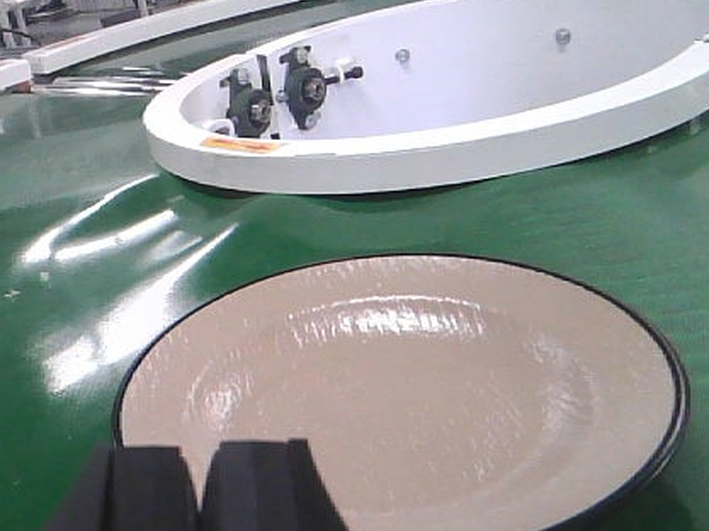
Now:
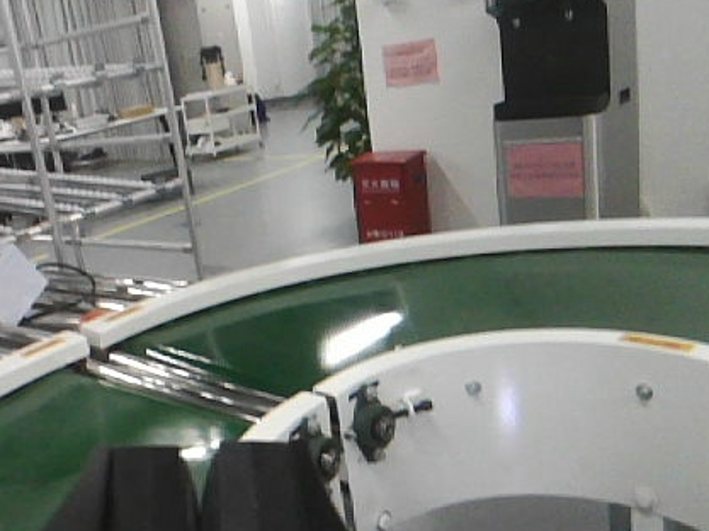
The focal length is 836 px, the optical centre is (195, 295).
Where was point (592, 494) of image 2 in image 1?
hidden
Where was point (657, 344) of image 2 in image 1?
out of view
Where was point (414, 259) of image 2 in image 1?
out of view
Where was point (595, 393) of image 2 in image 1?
[518, 47]
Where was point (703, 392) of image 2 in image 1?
[615, 18]
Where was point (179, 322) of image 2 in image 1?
[123, 52]
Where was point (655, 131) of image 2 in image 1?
out of view
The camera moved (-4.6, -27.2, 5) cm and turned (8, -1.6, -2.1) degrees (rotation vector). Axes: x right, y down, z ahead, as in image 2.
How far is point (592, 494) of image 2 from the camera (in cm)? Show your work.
Same point in image 1: hidden, so can't triangulate
Depth by eye ≈ 106.6 cm
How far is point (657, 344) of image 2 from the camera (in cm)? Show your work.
Same point in image 1: out of view, so can't triangulate
Depth by eye ≈ 99.6 cm
